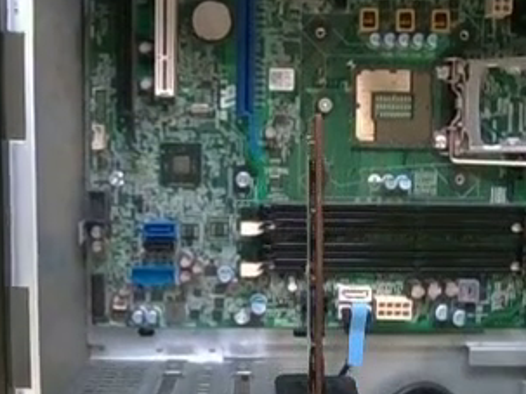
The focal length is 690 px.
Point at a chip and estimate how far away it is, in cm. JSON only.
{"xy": [183, 158], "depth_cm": 35.7}
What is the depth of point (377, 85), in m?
0.35
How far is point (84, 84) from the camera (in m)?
0.36
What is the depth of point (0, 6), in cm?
19.9
